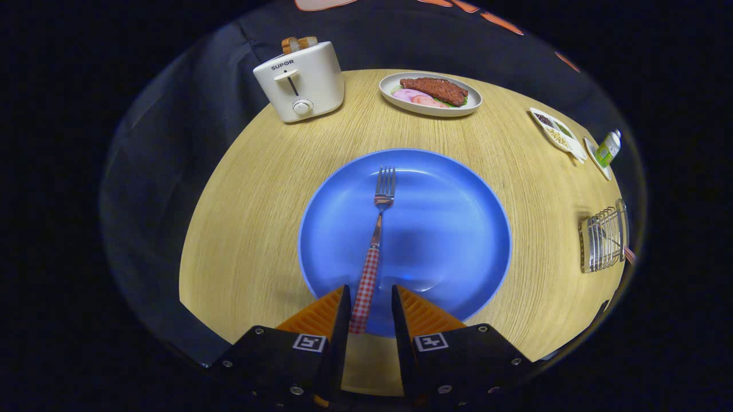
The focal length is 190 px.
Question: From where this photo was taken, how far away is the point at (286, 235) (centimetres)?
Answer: approx. 20.7 cm

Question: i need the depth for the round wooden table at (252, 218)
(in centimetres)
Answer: approx. 22.3 cm

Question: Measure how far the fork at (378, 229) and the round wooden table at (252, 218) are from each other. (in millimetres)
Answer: approx. 178 mm

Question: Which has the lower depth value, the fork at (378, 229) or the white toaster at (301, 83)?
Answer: the fork

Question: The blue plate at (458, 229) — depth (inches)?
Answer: approx. 6.9 in

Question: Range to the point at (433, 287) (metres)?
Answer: approx. 0.157 m

